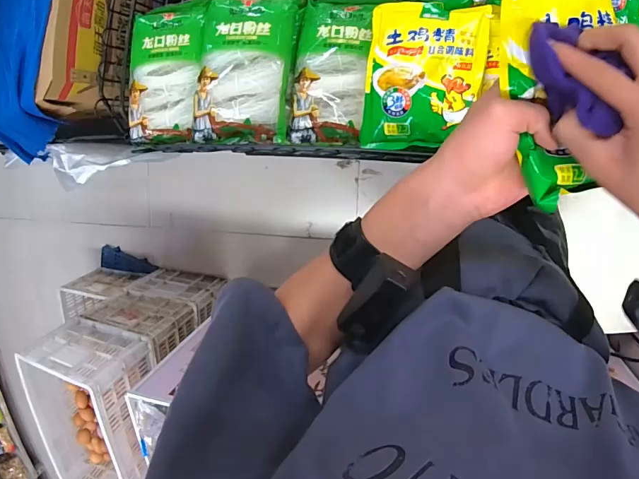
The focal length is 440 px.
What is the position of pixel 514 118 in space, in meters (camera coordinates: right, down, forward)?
(0.127, -0.082, 0.259)

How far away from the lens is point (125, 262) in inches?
59.28

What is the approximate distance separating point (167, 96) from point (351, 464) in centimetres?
54.3

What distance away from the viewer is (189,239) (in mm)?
1450

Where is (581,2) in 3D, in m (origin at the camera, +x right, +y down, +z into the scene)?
(0.177, -0.176, 0.236)

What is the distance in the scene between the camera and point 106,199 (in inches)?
60.17

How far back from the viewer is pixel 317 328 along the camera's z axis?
35.7 cm

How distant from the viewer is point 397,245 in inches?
12.65

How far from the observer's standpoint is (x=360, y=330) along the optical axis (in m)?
0.314

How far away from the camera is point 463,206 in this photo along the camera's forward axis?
0.981ft

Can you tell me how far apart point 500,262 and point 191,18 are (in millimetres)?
519

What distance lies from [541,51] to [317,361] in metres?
0.306

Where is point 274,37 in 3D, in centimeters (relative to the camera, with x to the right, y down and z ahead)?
(-6.9, -26.3, 52.7)

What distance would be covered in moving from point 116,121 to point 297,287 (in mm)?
497

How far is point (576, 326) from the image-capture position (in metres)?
0.359

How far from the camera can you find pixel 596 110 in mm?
220

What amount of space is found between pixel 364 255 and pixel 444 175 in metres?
0.084
